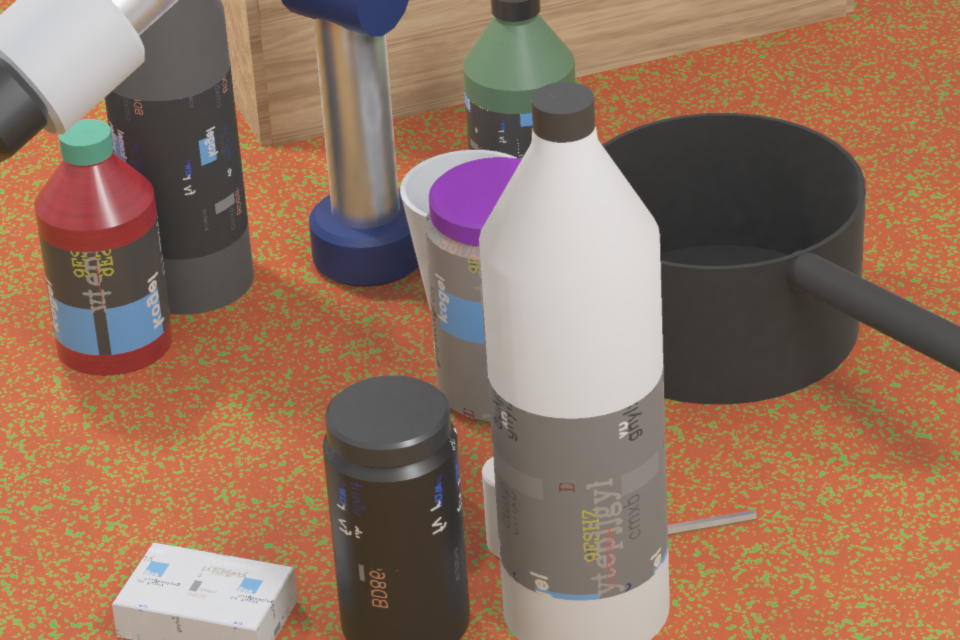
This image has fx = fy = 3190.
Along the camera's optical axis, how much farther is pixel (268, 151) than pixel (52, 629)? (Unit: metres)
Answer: around 0.39 m
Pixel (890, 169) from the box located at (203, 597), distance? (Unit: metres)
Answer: around 0.59 m
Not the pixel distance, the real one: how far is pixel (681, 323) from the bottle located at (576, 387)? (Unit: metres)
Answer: around 0.26 m
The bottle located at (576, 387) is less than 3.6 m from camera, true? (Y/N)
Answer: Y
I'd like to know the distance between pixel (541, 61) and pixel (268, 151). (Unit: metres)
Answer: around 0.25 m
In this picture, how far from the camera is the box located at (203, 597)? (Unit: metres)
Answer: around 1.67 m
